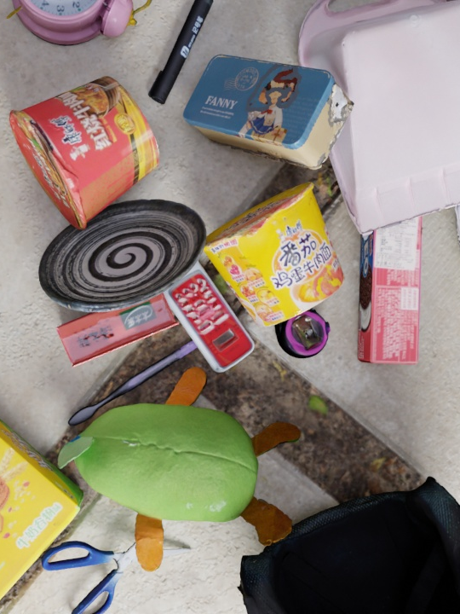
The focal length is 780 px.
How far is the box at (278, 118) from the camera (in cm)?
82.3
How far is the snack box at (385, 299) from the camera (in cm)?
87.8
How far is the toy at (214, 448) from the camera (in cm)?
82.1
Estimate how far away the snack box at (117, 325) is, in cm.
80.8
